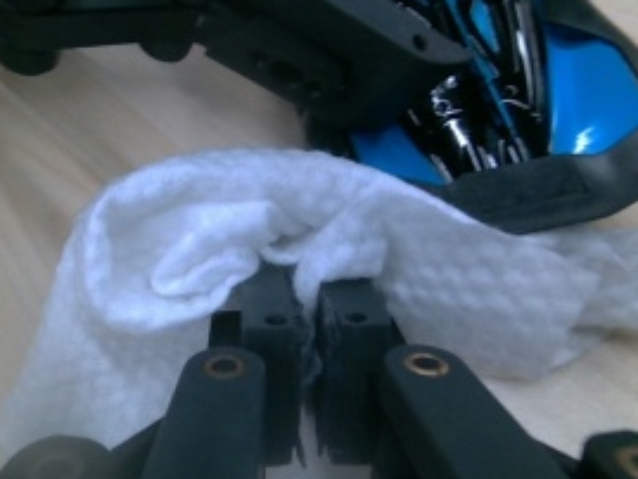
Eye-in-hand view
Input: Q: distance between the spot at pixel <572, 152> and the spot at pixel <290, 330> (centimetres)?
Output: approx. 6.1 cm
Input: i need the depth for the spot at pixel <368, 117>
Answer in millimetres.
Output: approx. 102 mm
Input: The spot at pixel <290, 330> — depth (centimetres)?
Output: approx. 7.1 cm
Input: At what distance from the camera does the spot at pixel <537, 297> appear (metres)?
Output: approx. 0.086 m
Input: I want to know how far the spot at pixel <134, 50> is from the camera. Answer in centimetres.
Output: approx. 16.1 cm
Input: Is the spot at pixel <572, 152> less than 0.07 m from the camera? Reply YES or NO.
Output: NO
